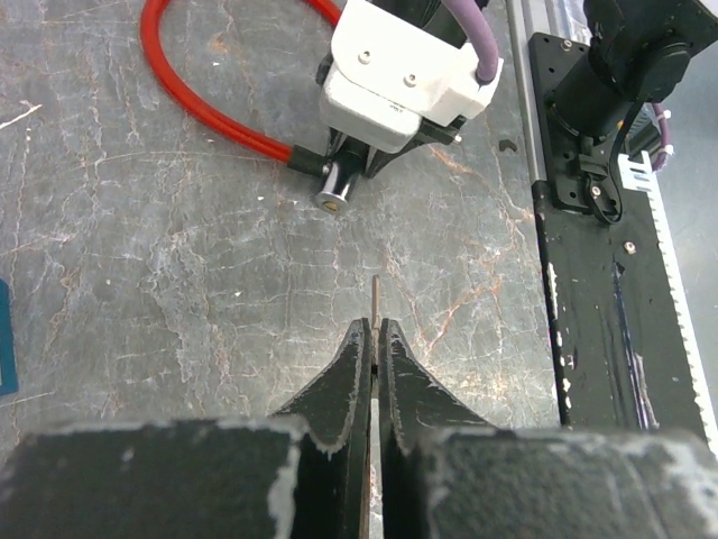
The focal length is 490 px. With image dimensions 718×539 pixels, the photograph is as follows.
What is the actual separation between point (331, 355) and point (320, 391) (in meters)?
0.22

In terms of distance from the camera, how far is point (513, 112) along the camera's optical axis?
17.01 inches

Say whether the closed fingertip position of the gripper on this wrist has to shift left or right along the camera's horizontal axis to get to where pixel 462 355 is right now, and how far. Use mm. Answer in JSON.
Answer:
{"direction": "right", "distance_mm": 66}

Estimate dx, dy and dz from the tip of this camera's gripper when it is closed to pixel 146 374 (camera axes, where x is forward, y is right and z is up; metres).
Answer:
(0.134, -0.127, -0.041)

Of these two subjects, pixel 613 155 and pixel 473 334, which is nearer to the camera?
pixel 473 334

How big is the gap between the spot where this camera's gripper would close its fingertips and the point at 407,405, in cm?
6.5

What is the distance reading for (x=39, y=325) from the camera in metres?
0.28

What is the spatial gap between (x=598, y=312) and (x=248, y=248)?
0.27 meters

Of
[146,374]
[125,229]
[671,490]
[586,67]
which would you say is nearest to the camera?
[671,490]

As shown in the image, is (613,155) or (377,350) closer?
(377,350)

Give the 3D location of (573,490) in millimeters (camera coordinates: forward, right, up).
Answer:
(30, 14, -14)

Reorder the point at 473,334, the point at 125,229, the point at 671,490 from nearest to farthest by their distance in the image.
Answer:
the point at 671,490 < the point at 125,229 < the point at 473,334

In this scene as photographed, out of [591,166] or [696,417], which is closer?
[696,417]

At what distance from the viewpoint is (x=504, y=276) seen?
0.36 meters

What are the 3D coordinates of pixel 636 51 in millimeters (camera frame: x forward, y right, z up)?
(327, 193, 152)

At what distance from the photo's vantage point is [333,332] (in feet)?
1.04

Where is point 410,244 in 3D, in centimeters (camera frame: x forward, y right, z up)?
(35.5, 3.8, 1.8)

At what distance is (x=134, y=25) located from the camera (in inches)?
14.86

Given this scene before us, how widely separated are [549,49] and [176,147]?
359mm

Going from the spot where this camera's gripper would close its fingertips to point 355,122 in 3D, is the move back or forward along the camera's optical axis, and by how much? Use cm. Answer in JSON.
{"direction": "forward", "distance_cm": 5.1}

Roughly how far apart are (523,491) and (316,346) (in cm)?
28.4

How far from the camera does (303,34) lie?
0.41m

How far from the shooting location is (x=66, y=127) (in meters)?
0.33

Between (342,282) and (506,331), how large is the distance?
123 mm

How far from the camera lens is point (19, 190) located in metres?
0.31

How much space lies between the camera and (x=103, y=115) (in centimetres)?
34.2
